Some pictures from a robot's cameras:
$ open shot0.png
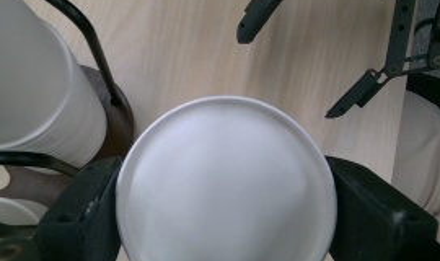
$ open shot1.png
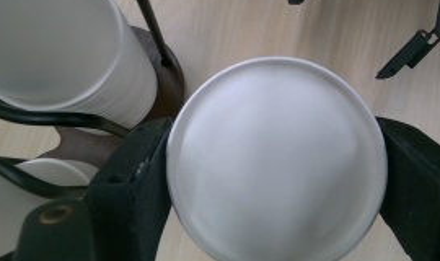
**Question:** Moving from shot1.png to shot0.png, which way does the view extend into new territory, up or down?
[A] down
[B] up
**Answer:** B

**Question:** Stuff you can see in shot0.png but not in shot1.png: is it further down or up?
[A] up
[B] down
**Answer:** A

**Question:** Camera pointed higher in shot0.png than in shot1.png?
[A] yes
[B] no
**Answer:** A

